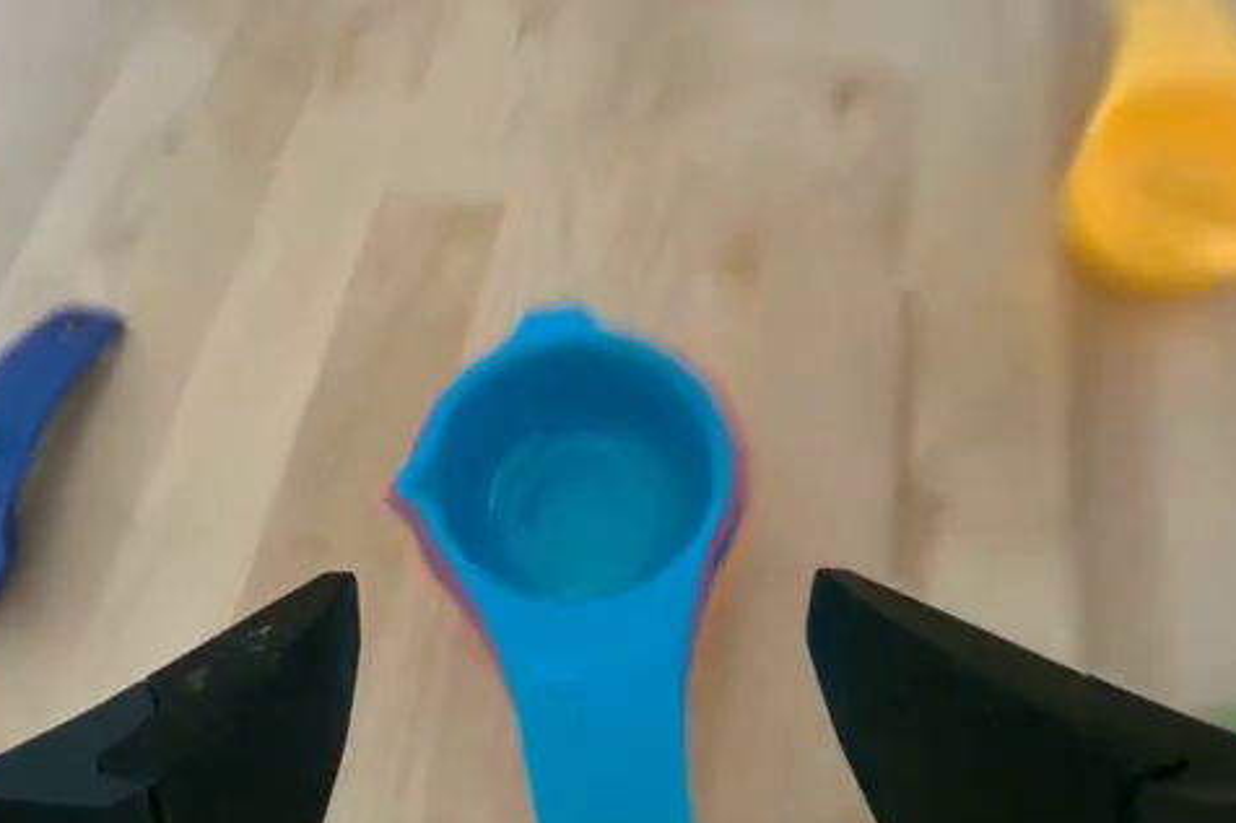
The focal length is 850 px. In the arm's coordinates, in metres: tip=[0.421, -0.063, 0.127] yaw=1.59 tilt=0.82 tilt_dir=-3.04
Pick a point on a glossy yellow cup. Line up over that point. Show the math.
Glossy yellow cup: at (1198, 190)
Going straight down, the gripper lands at: (594, 732)
Error right in the image ≈ 0.198 m
Error up in the image ≈ 0.165 m
Image right, in the arm's axes = (cos(yaw), sin(yaw)) = (cos(1.59), sin(1.59)) = (-0.019, 1.000)
Image up, in the arm's axes = (-sin(yaw), cos(yaw)) = (-1.000, -0.019)
Move = error right × image right + error up × image up = 0.198 × (-0.019, 1.000) + 0.165 × (-1.000, -0.019) = (-0.169, 0.195) m
New position = tip + move = (0.421, -0.063) + (-0.169, 0.195) = (0.252, 0.132) m
Length of the move = √((-0.169)² + 0.195²) = 0.258 m
Lined up to begin with (within 0.02 m)? 0.258 ≥ 0.02, so no
